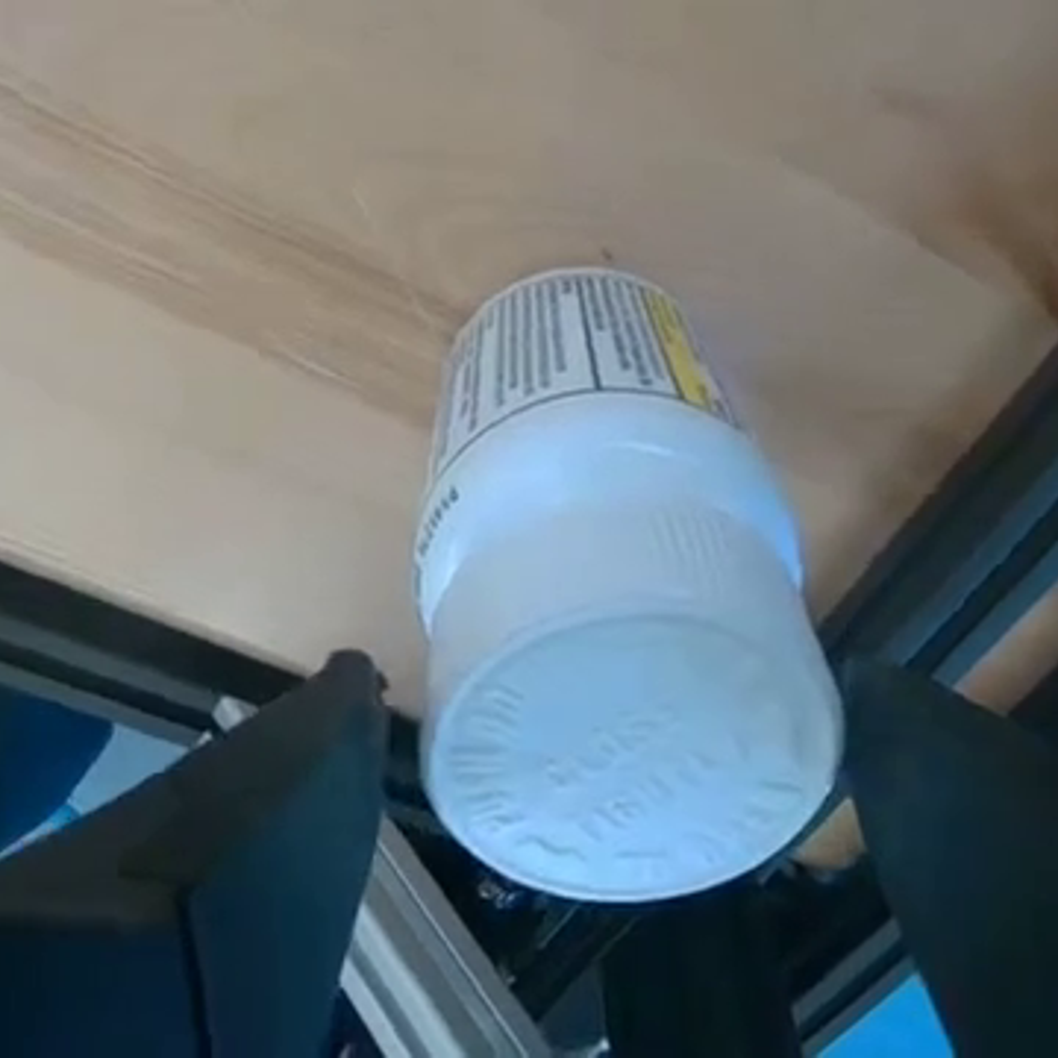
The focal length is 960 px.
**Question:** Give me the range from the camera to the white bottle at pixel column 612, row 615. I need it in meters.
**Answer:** Approx. 0.084 meters.

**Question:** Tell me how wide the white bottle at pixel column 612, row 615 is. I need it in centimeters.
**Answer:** Approx. 4.2 centimeters.

